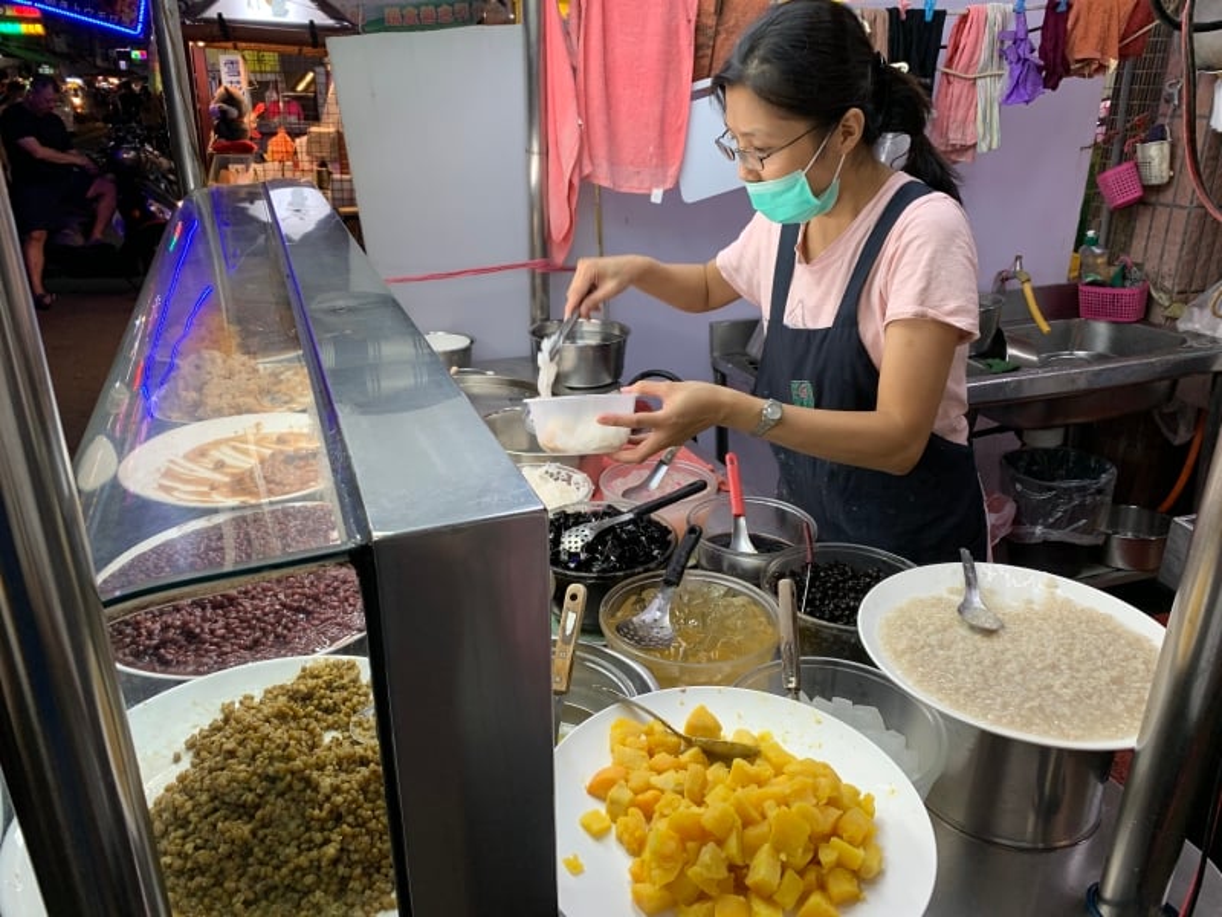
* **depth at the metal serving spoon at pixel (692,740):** 1173 mm
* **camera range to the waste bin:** 3147 mm
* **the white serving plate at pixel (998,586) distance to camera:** 1428 mm
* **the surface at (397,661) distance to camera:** 742 mm
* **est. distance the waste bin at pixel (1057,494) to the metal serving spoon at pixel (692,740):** 2289 mm
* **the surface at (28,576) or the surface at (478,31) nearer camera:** the surface at (28,576)
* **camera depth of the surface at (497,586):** 742 mm
